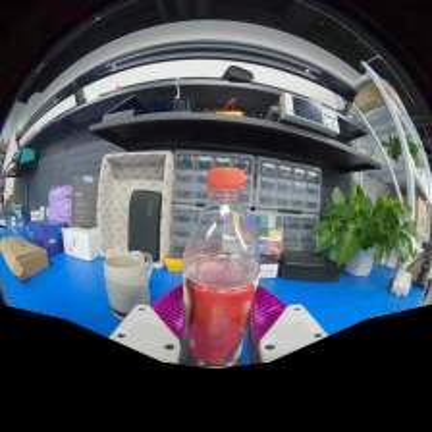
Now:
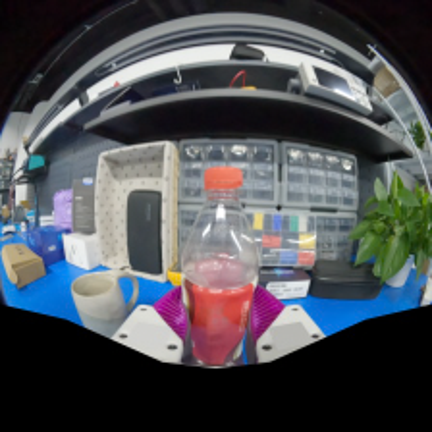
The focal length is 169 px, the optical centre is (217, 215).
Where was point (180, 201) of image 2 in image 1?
[173, 201]
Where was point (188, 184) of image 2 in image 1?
[180, 187]
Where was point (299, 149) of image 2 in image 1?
[272, 162]
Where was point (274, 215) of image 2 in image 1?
[249, 214]
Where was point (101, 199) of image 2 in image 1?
[103, 196]
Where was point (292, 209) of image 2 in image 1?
[263, 210]
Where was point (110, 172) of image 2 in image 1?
[111, 172]
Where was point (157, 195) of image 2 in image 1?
[157, 195]
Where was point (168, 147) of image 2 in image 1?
[169, 156]
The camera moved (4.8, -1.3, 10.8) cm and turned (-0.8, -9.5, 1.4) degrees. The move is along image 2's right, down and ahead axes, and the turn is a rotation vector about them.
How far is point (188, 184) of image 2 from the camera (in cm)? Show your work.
In image 1: (180, 187)
Lens distortion: small
With the camera's turn undone = (180, 187) rotated by (0.8, 9.5, -1.4) degrees = (208, 186)
Disparity in x = 208 - 188 = 20 px
Pixels from centre = 208 - 217 = -9 px
Depth = (focal length * move right - pixels from centre * move ahead) / disparity = (169 * 4.8 - (-9) * 10.8) / 20 = (811.2 - (-97.2)) / 20 = 908.4 / 20 = 45.4 cm
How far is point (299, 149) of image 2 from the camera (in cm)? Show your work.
In image 1: (272, 162)
Lens distortion: too large to triangulate
Depth by eye: about 40.2 cm
